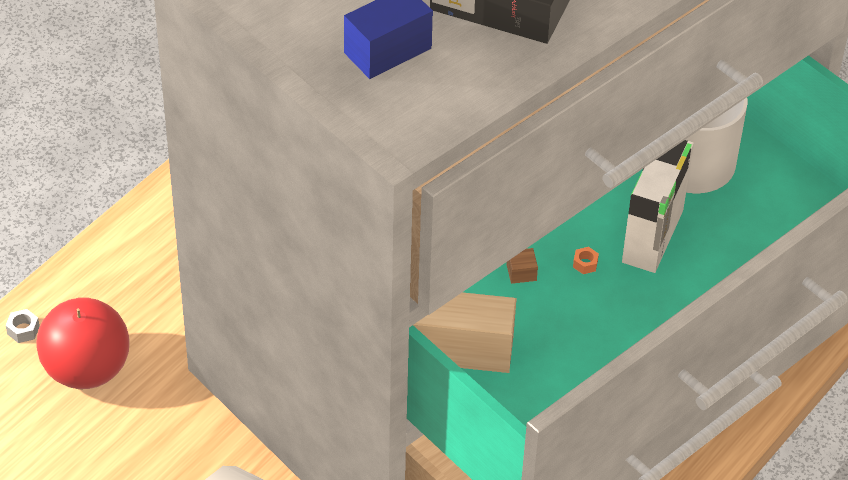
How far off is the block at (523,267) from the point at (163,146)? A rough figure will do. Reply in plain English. Straight-line distance, the point at (163,146) to the block at (523,267): 1.3 m.
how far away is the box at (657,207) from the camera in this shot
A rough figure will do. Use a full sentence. As far as I can tell, the box at (657,207) is 1.9 m from the camera.
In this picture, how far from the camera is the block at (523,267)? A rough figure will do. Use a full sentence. The distance from the camera to the block at (523,267) is 1.9 m.
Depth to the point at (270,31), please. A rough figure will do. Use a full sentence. The point at (270,31) has a depth from the camera of 1.7 m.
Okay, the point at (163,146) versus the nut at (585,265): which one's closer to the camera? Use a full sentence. The point at (163,146) and the nut at (585,265) differ in depth, and the closer of them is the nut at (585,265).
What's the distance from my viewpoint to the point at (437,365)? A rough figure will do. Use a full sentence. Relative to the camera, the point at (437,365) sits at a depth of 1.7 m.
